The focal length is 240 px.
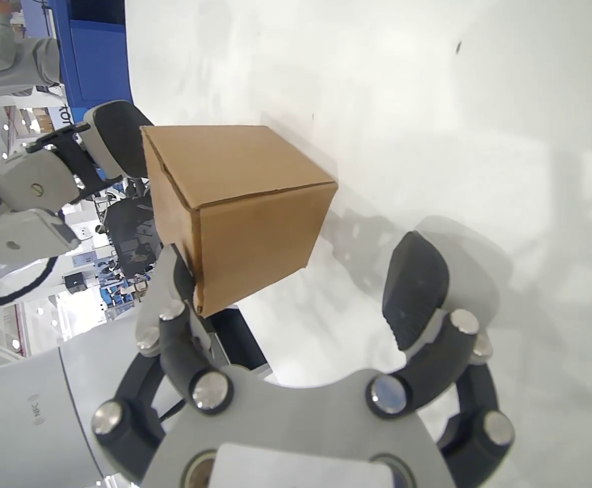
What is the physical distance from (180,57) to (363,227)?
0.290 m

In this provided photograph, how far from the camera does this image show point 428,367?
64mm

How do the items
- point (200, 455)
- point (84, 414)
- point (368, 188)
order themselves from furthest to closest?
point (84, 414), point (368, 188), point (200, 455)

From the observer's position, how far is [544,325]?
0.087m

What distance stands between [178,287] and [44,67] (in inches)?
54.66

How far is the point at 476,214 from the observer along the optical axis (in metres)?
0.093

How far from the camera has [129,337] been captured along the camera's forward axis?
37.7cm

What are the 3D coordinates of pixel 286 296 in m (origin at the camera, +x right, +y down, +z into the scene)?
(-0.007, 0.047, 0.224)

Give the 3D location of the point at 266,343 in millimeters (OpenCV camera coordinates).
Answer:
(-33, 118, 292)

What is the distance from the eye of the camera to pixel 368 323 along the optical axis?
0.510 feet

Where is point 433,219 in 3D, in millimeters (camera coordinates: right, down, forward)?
(62, -11, 106)

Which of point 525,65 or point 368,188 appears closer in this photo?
point 525,65

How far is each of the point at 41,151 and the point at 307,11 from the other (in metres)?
0.186

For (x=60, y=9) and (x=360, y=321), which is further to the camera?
(x=60, y=9)

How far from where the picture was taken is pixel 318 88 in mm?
129

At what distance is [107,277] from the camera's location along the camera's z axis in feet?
11.260

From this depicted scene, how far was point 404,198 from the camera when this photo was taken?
11.3cm

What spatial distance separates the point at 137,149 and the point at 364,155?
0.180m

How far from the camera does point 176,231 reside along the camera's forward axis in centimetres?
11.8

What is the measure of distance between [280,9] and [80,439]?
495 mm

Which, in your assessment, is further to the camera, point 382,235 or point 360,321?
point 360,321

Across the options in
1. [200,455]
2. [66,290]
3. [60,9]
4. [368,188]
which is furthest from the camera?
[66,290]

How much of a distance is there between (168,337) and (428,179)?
0.116m
